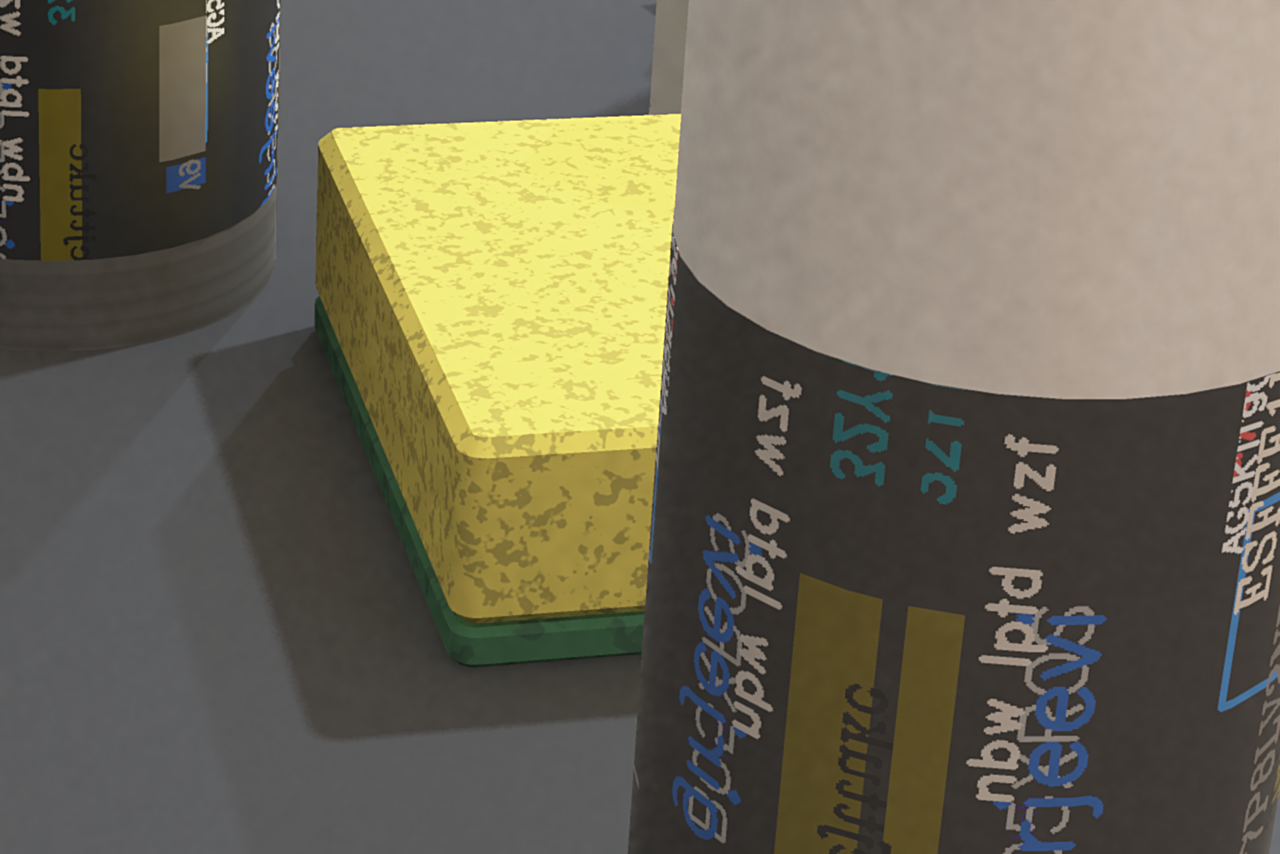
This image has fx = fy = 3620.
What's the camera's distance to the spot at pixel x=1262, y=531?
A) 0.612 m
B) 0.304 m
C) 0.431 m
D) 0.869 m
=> B
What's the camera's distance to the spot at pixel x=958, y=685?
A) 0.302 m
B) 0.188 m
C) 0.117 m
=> A
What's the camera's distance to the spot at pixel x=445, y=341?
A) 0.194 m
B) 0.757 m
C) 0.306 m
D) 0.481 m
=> D
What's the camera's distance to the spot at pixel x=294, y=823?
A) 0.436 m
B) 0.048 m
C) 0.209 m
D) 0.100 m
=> A
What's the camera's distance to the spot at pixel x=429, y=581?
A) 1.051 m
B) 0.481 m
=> B
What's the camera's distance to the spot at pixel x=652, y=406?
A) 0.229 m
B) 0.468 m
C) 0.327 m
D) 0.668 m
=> B
